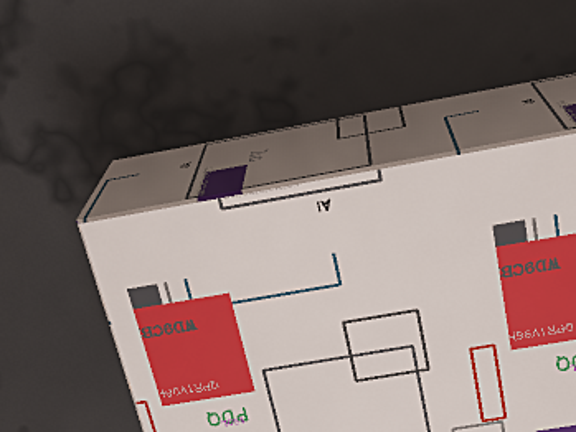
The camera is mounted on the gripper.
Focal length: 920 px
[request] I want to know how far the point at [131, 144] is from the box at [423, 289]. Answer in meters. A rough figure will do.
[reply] 0.09
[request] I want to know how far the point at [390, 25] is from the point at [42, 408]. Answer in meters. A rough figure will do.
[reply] 0.15
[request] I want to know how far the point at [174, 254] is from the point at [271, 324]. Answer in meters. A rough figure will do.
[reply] 0.03
